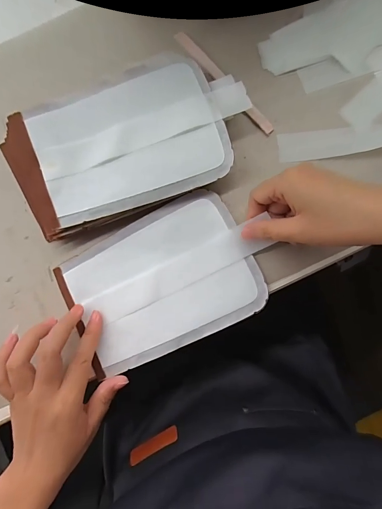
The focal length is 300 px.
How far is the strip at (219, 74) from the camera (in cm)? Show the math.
Edge pixels: (177, 33), (271, 133)
Real span ≈ 14.5 cm
Span in the image = √((271 − 177)² + (133 − 33)²) = 137 px
Distance = focal length × real span ÷ span in the image = 300 × 14.5 ÷ 137 = 31.8 cm
